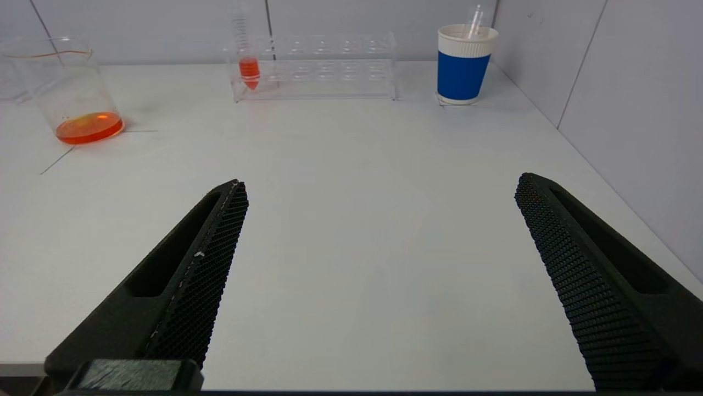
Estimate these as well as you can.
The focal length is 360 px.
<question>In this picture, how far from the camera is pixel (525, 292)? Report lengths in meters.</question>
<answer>about 0.258 meters</answer>
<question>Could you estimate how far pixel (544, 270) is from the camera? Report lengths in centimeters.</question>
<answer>about 27.2 centimeters</answer>
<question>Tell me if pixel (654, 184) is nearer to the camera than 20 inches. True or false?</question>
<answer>true</answer>
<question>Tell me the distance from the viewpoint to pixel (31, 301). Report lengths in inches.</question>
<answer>about 10.0 inches</answer>
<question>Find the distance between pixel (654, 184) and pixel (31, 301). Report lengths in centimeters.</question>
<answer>about 49.9 centimeters</answer>
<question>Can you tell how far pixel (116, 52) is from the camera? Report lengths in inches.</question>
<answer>about 25.9 inches</answer>
